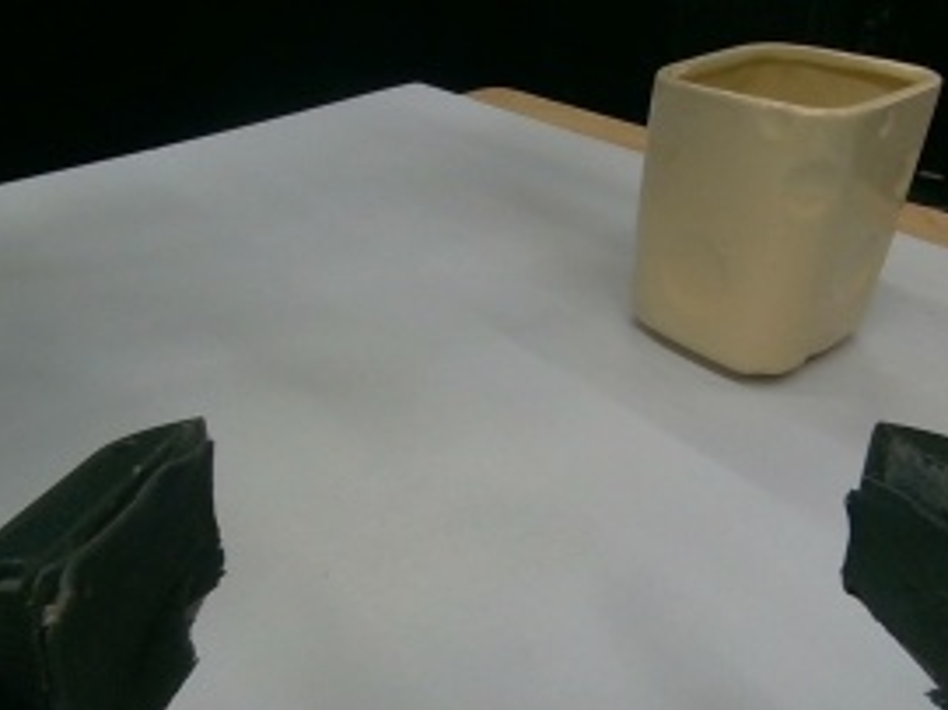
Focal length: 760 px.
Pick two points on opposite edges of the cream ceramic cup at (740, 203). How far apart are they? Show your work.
Actual span ≈ 9.4 cm
Opposite edges: (646, 186), (891, 230)
Apparent span = √((891 − 646)² + (230 − 186)²) = 249 px
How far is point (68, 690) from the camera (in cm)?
6.4
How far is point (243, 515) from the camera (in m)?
0.26
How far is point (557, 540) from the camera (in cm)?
24.8
